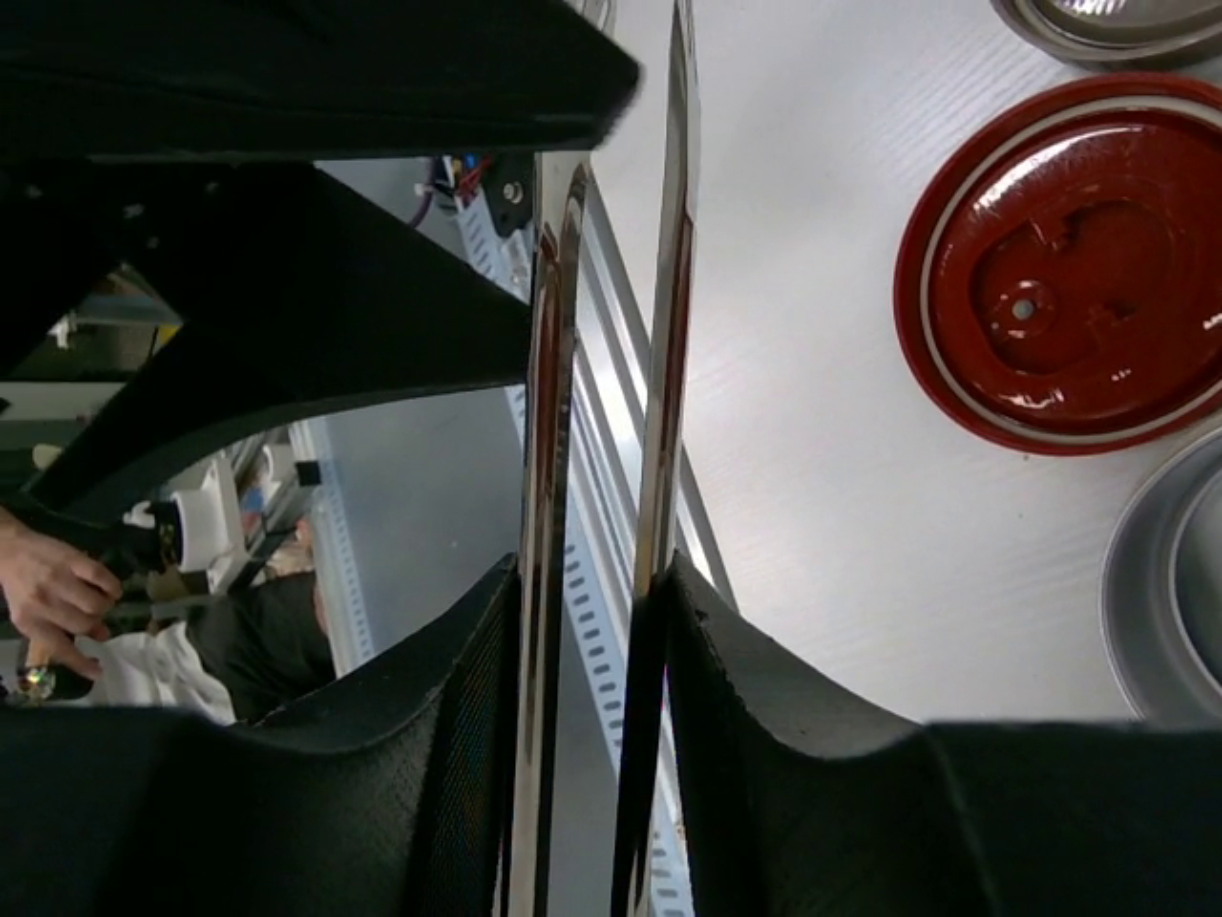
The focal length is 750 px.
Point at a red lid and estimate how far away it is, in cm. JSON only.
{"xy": [1058, 276], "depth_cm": 24.6}
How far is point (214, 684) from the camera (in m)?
1.011
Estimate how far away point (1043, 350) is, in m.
0.251
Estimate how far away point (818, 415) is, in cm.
32.9
